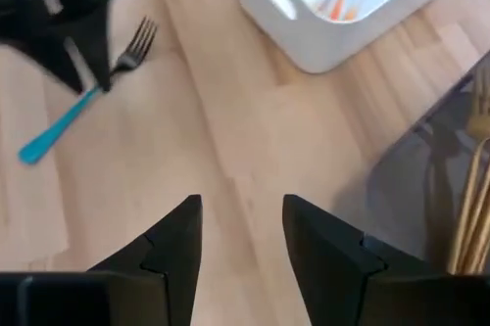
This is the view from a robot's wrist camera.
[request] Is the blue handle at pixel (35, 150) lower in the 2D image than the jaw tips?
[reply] no
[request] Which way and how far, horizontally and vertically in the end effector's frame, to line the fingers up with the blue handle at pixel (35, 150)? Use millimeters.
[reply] 173 millimeters to the left, 43 millimeters down
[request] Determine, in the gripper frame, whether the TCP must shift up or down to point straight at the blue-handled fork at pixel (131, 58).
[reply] up
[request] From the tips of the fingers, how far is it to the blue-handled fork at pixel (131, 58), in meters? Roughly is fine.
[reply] 0.25 meters
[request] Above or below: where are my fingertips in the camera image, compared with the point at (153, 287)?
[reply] above
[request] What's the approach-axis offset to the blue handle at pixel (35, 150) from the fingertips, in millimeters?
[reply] 169 millimeters
